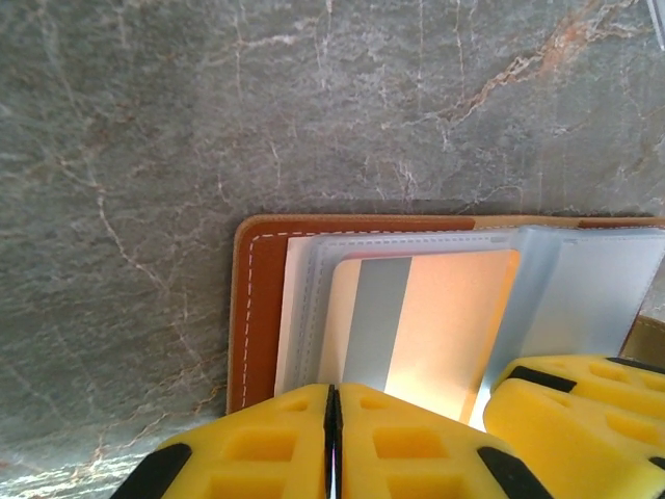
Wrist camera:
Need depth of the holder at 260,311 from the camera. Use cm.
I'd say 8.1 centimeters.

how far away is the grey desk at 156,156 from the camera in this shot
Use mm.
67 millimeters or so.

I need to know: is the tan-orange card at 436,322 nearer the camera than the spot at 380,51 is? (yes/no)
no

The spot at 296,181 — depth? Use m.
Approximately 0.080 meters.

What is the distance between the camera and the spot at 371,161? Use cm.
Around 8.6 centimeters.

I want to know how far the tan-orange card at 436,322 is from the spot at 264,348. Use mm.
The distance is about 42 millimeters.

